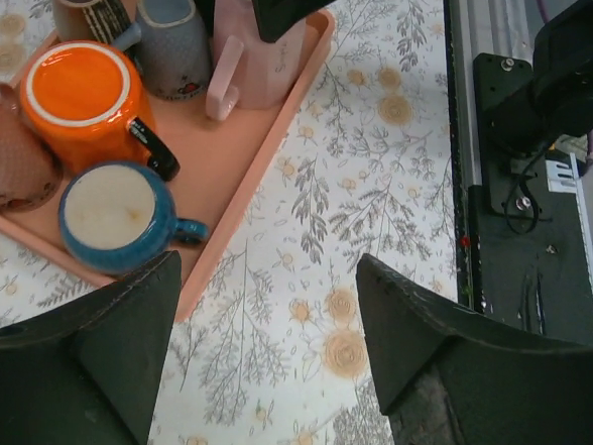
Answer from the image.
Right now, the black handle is 19.5 cm from the gripper tips.
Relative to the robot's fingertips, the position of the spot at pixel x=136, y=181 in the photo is higher.
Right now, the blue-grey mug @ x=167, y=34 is 23.5 cm from the gripper tips.
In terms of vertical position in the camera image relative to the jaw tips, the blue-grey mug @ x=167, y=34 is further up.
